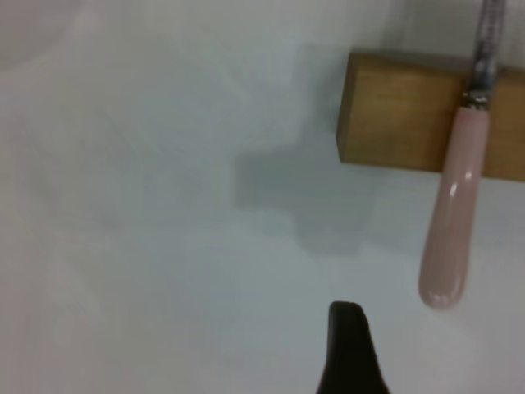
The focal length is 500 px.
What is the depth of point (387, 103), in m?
0.17
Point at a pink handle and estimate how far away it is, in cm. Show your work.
Position in the image: (445, 256)
Edge pixels: (437, 307), (470, 109)
Apparent size = √((470 - 437)² + (307 - 109)²) = 201 px
Actual size ≈ 6.2 cm
Depth = focal length · actual size / apparent size = 500 · 6.2 / 201 = 15.4 cm
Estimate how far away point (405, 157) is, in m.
0.17
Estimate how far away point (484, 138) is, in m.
0.15
